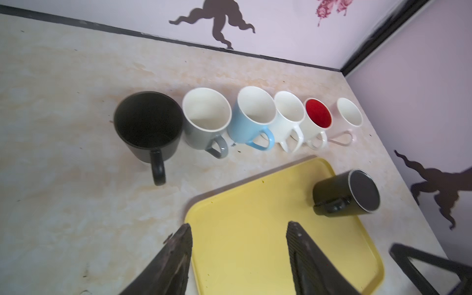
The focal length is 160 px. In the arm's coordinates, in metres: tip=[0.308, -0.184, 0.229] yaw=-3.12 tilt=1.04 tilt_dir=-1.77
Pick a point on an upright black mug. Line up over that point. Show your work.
Upright black mug: pixel (148, 122)
Where the gripper would land: (193, 241)
Gap right in the image ≈ -0.104 m
Gap up in the image ≈ 0.166 m
Image right, in the arm's axes = (cos(yaw), sin(yaw)) = (cos(-3.12), sin(-3.12)) = (-1.000, -0.022)
Image up, in the arm's axes = (-sin(yaw), cos(yaw)) = (0.022, -1.000)
Move = gap right · image right + gap up · image up = -0.104 · (-1.000, -0.022) + 0.166 · (0.022, -1.000) = (0.108, -0.164) m
Target = tip + move = (0.308, -0.184) + (0.108, -0.164) = (0.416, -0.348) m
Length of the move = √(0.108² + (-0.164)²) = 0.196 m
Lined up to begin with (within 0.02 m)? 0.196 ≥ 0.02, so no
